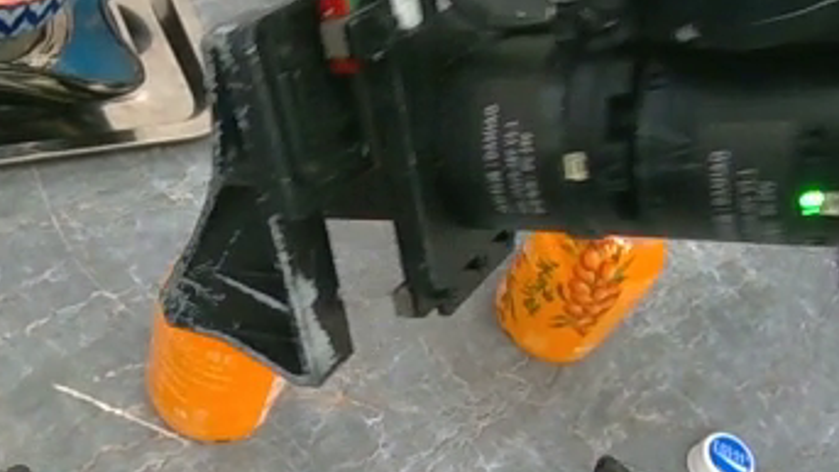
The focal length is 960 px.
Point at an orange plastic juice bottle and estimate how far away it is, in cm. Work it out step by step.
Position in the image: (209, 390)
Opposite edges: (150, 362), (266, 420)
Span in the image = √((266 - 150)² + (420 - 362)²) = 130 px
True span ≈ 5.8 cm
Distance from the camera = focal length · true span / span in the image = 960 · 5.8 / 130 = 42.8 cm
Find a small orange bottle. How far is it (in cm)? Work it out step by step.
Position in the image: (568, 287)
Opposite edges: (497, 294), (634, 303)
Span in the image = √((634 - 497)² + (303 - 294)²) = 137 px
True span ≈ 7.2 cm
Distance from the camera = focal length · true span / span in the image = 960 · 7.2 / 137 = 50.5 cm
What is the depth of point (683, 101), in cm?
21.6
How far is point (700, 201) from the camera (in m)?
0.221
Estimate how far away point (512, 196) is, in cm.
24.9
